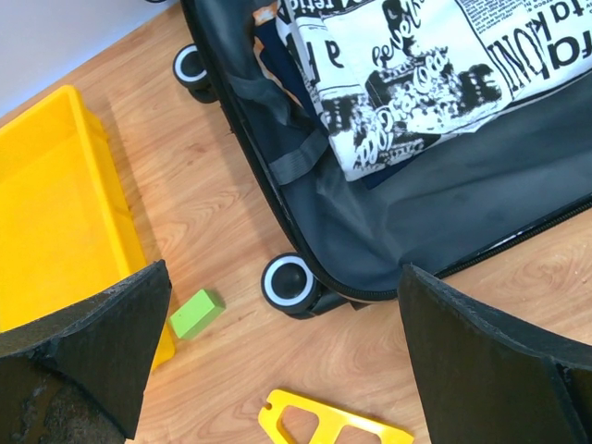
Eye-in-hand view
required lateral move for the luggage: right
the small green block depth from viewpoint (cm): 39
the luggage distance along gripper axis (cm): 15
gripper advance to level with the black wheel seen at (295, 291) (cm): 9
the small green block lateral side: left
